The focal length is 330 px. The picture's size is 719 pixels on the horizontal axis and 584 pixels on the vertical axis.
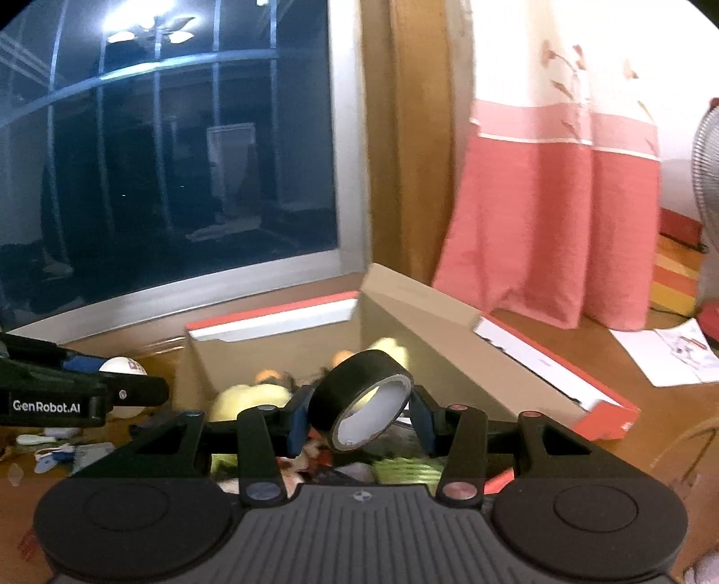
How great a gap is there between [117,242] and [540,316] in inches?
29.75

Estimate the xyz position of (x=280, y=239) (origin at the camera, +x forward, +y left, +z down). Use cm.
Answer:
(52.0, 13.3, -12.0)

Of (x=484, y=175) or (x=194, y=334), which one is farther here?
(x=484, y=175)

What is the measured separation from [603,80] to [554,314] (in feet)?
1.515

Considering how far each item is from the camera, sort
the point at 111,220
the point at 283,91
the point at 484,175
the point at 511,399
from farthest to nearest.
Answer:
1. the point at 484,175
2. the point at 283,91
3. the point at 111,220
4. the point at 511,399

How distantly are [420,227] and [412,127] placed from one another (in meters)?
0.154

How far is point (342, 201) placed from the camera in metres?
0.535

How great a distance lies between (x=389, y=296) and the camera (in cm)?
47.2

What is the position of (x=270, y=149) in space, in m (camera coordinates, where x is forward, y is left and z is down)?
(0.459, 0.143, -0.254)

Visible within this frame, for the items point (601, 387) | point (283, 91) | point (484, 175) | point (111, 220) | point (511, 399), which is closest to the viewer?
point (511, 399)

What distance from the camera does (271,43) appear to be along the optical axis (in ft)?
1.262

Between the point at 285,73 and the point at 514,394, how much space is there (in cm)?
53.4

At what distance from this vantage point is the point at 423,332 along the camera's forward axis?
35.2 centimetres

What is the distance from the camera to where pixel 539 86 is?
0.431 metres

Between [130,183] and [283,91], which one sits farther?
[283,91]

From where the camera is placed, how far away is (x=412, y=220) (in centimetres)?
48.8

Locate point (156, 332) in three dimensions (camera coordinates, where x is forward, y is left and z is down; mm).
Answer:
(408, 292, 26)

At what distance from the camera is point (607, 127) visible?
0.400 metres

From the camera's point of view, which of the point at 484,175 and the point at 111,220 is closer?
the point at 111,220

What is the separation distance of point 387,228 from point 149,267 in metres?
0.382

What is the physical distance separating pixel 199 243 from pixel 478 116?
17.49 inches

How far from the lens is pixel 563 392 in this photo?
1.259 ft

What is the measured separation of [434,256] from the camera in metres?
0.526
